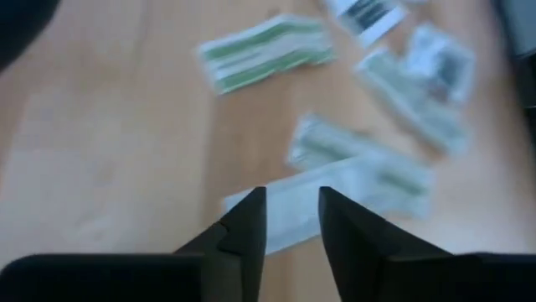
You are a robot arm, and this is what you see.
sideways + vertical offset from gripper axis to the long pale packet @ (295, 208)
Answer in inches.
Answer:
0.1 inches to the right / 0.8 inches down
If we only count the gripper's forward direction, how far is the long pale packet @ (295, 208) from the fingertips? Answer in inches.
Answer:
1.1 inches
